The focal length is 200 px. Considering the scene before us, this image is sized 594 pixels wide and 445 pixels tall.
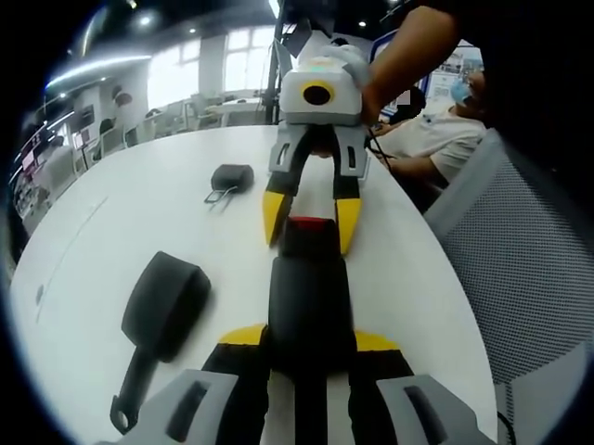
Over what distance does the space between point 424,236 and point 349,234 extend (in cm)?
12.4

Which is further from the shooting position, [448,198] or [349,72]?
[448,198]

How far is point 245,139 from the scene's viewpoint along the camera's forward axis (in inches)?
17.74

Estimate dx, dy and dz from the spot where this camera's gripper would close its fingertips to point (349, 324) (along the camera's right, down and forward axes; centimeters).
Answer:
(2.1, -1.0, -1.5)

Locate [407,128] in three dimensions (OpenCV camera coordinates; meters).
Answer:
(0.469, -0.499, 0.705)

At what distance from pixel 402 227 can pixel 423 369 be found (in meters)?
0.171

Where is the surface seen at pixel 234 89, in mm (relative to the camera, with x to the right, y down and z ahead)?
(-1511, -3163, 3099)

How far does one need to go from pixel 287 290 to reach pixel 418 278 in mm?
137

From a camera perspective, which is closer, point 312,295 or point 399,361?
point 399,361

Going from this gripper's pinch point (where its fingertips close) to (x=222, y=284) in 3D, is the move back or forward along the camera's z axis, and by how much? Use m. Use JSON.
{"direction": "forward", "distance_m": 0.035}

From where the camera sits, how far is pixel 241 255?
175mm

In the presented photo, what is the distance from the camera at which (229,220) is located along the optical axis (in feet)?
0.687

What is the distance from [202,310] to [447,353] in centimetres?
20.5

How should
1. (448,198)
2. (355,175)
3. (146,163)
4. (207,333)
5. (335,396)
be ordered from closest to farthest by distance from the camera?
1. (335,396)
2. (207,333)
3. (355,175)
4. (448,198)
5. (146,163)

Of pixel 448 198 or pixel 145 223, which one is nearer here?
pixel 145 223

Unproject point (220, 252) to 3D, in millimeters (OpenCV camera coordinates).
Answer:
(-81, 14, 175)

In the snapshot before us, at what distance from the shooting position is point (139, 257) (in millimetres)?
155

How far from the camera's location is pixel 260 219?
8.48 inches

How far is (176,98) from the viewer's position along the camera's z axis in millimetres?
2767

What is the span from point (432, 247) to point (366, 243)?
92 millimetres

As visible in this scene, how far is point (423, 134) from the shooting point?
2.012 feet

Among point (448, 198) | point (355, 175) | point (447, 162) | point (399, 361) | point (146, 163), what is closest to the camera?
point (399, 361)

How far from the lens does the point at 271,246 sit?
0.613ft

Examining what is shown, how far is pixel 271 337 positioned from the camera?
95 millimetres

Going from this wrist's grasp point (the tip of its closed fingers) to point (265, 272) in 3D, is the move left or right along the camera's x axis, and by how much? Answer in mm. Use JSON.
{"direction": "left", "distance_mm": 37}

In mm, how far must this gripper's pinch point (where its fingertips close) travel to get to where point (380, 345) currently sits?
47

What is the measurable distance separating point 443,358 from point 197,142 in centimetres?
65.9
